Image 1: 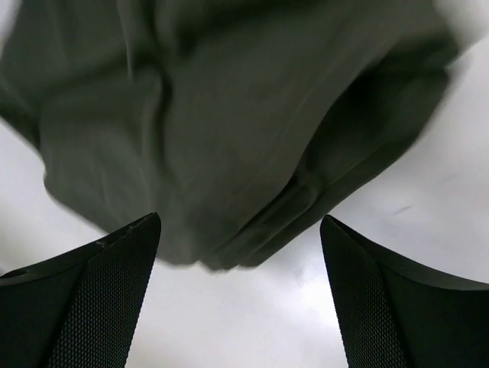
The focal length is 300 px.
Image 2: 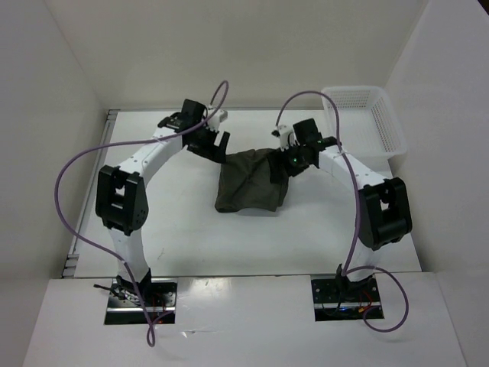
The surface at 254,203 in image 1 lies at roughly 20.3 cm from the camera.
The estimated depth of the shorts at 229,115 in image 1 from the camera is 19.5 cm.
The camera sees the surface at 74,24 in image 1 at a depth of 22.5 cm.
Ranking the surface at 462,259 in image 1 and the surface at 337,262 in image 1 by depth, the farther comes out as the surface at 462,259 in image 1.
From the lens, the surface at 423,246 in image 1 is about 21.6 cm away.
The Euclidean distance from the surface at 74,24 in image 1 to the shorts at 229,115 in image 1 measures 14.5 cm.
